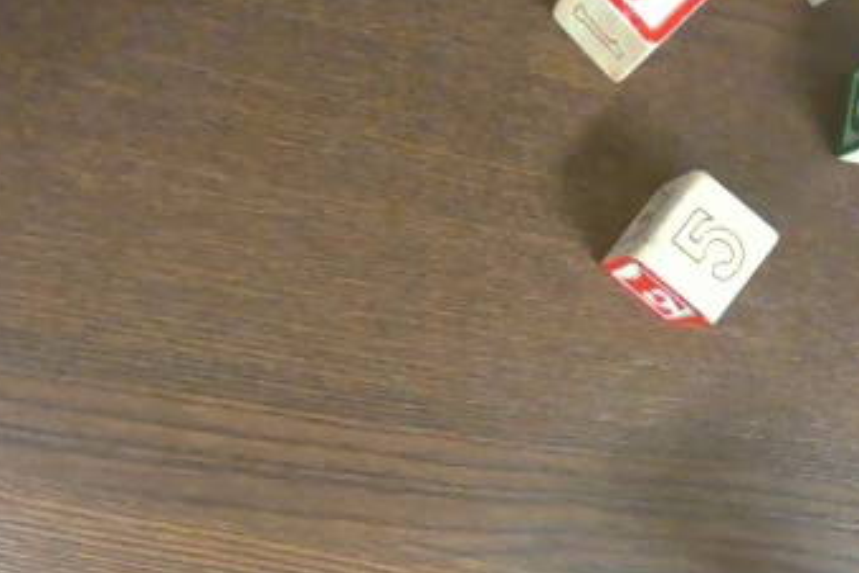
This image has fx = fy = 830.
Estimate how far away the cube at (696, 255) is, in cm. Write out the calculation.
True size ≈ 3.3 cm
Endpoints: (643, 211), (739, 291)
Size in the image = √((739 − 643)² + (291 − 211)²) = 125 px
Distance = focal length × true size / size in the image = 830 × 3.3 / 125 = 21.9 cm
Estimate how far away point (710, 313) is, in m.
0.220
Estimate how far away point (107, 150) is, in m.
0.238
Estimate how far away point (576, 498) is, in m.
0.249
